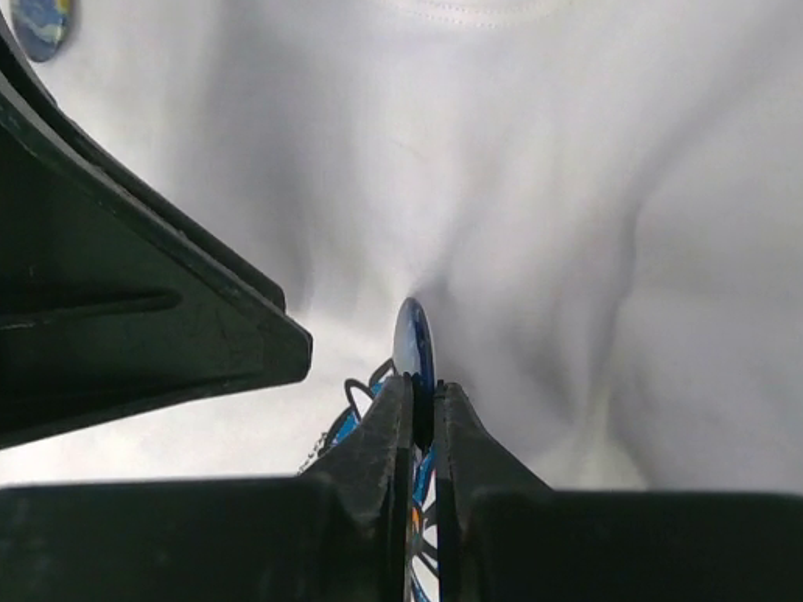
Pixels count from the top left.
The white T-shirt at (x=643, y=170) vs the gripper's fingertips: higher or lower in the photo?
Higher

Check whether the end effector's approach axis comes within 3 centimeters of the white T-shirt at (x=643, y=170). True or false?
False

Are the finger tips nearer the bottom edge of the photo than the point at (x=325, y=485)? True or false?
False

